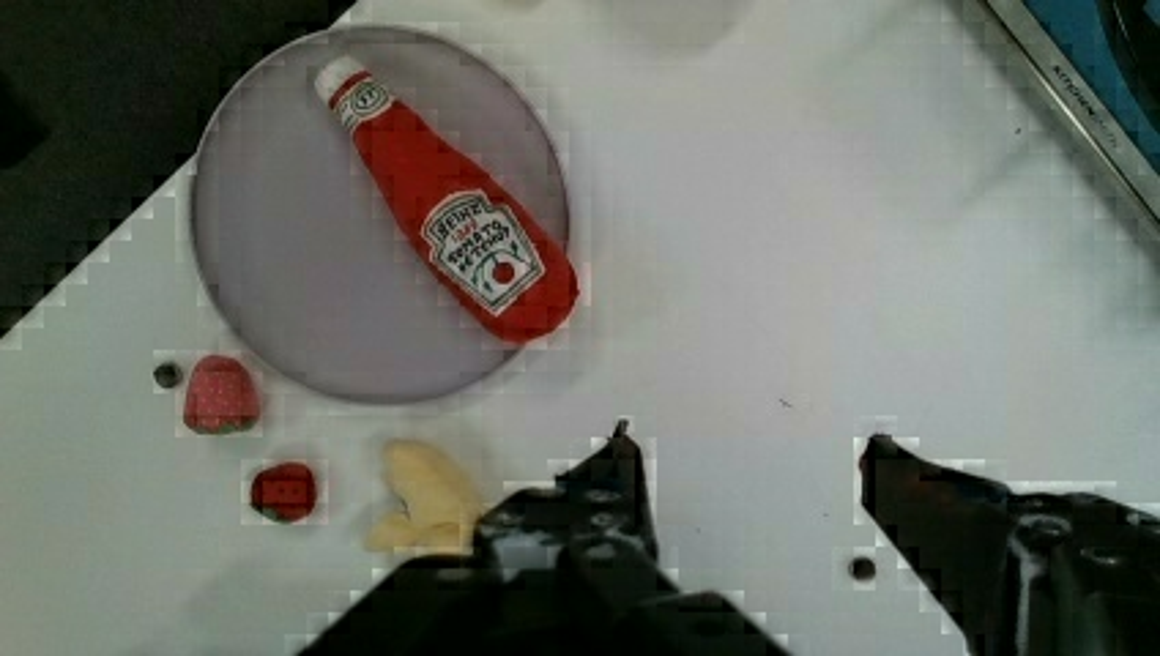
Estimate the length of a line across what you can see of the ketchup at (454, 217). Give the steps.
Real size ≈ 22.3 cm
Edges: (319, 82), (559, 322)
Size in the image = √((559 − 319)² + (322 − 82)²) = 339 px
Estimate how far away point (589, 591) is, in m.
0.100
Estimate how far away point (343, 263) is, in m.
0.560
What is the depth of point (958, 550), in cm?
14.3
